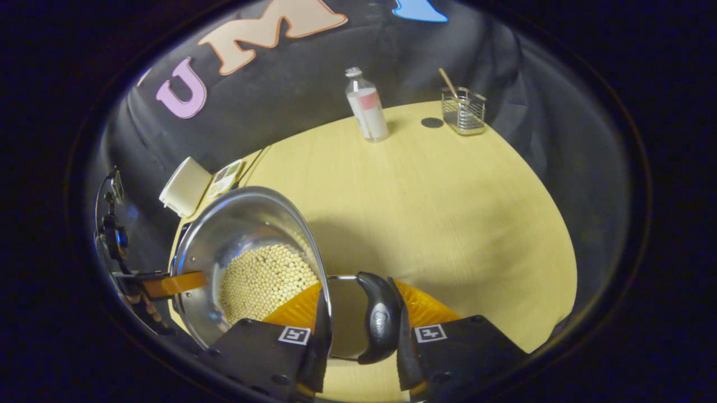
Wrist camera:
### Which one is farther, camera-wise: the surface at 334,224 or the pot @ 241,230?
The surface at 334,224

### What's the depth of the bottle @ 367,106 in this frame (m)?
0.298 m

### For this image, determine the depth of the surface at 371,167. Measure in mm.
340 mm

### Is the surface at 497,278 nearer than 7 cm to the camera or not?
No

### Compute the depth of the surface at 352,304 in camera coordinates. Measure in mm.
203 mm

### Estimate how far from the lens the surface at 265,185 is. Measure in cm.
41.9 cm

